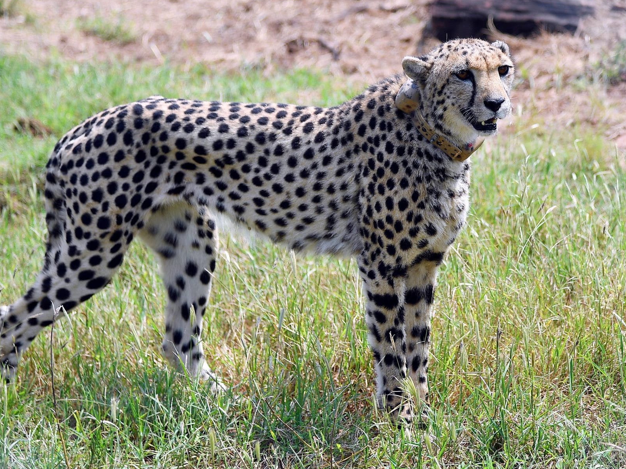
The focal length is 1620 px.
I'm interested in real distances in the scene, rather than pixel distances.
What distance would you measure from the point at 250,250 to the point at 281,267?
26.4 inches

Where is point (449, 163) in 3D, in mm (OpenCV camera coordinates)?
(626, -328, 7430)

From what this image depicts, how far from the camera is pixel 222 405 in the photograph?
773 centimetres

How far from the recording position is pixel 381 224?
7461mm

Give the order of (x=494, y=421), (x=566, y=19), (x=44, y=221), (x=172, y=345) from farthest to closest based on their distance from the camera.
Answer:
1. (x=566, y=19)
2. (x=44, y=221)
3. (x=172, y=345)
4. (x=494, y=421)

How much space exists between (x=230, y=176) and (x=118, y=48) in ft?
36.0

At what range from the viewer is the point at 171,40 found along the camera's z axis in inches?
742

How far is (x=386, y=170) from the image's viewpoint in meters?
7.49

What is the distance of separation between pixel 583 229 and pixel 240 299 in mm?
1987

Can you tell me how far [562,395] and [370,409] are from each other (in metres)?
0.99

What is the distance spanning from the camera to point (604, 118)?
522 inches

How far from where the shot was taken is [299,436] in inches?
287

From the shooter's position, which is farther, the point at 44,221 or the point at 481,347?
the point at 44,221

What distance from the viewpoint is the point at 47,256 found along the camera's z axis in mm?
8203

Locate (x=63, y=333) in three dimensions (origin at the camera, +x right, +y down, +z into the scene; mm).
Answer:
(-1369, 545, 8874)

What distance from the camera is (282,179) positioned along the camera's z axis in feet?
26.2

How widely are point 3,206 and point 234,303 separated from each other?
375 cm

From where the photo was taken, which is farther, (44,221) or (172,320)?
(44,221)

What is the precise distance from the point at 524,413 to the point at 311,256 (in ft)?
5.44

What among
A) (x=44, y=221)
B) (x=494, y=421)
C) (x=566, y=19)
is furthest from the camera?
(x=566, y=19)

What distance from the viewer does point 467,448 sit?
714cm

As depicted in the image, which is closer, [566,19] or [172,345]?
[172,345]

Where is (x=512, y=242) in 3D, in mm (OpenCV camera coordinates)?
(1153, 47, 9398)
